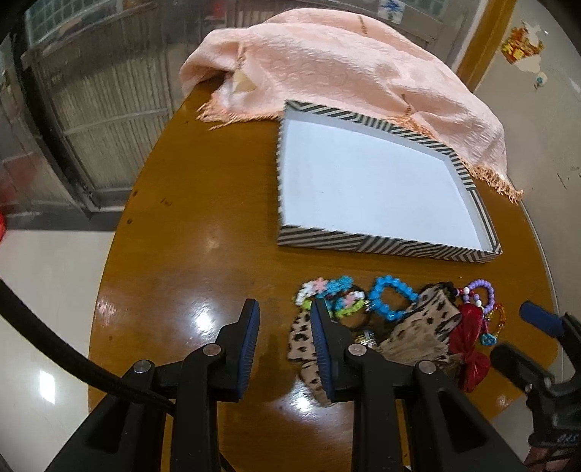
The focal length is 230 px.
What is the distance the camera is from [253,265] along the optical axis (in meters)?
0.213

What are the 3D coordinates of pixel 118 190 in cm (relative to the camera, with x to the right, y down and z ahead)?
(-92.0, -25.8, 99.0)

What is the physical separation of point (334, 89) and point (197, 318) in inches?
17.14

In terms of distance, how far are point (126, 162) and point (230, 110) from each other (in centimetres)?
87.6

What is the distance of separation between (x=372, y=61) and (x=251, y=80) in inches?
9.22

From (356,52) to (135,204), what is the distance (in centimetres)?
44.4

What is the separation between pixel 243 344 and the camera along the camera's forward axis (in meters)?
0.083

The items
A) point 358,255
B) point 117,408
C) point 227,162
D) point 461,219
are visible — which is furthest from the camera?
point 461,219

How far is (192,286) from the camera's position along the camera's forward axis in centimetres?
19.4

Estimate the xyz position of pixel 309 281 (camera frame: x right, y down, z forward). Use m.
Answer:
(0.017, 0.039, 0.198)

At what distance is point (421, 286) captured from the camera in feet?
0.752

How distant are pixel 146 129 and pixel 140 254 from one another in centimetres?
81.2

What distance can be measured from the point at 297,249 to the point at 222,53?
1.108 ft

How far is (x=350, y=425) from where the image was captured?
0.149 meters

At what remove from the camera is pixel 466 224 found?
29.6cm

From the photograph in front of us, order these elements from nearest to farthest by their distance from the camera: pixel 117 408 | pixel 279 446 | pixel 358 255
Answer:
pixel 117 408 → pixel 279 446 → pixel 358 255

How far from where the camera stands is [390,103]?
391 mm

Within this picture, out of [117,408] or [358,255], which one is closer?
[117,408]

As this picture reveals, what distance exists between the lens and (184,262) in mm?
203

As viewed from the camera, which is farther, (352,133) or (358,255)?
(352,133)

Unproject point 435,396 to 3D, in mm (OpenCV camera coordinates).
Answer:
(45, 49, 49)

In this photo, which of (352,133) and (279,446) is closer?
(279,446)

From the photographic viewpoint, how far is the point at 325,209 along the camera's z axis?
0.833 feet
